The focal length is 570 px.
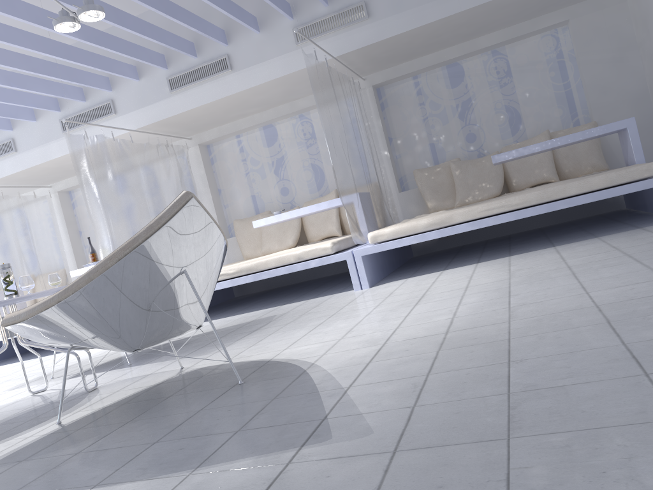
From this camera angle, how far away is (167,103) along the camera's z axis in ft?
18.7

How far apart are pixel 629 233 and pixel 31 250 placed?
6520 mm

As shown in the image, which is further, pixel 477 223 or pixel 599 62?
pixel 599 62

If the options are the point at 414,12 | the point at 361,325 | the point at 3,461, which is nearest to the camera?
the point at 3,461

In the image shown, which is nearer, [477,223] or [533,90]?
[477,223]

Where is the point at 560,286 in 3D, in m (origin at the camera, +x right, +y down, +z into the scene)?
(1.01, 0.18, 2.44)

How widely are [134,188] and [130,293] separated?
3728mm

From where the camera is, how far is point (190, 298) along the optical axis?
2.30 m

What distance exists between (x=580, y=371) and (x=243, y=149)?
5.86m

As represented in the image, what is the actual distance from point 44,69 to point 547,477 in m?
5.40

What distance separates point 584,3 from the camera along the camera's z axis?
5.35 meters

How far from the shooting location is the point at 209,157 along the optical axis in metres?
6.95

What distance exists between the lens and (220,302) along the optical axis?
6.44 meters

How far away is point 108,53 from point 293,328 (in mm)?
4197

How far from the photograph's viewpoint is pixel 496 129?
5894 millimetres

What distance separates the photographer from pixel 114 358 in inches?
152

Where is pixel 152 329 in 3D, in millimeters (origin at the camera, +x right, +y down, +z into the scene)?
(-670, 326, 2181)

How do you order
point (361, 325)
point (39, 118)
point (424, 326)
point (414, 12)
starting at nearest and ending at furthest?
1. point (424, 326)
2. point (361, 325)
3. point (414, 12)
4. point (39, 118)

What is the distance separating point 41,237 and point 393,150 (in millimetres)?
4537

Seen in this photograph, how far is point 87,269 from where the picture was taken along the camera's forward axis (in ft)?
19.5

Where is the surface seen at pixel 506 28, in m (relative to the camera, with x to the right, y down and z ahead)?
(1.77, -2.14, 5.59)

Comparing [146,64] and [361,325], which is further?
[146,64]

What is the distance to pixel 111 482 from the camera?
140 cm
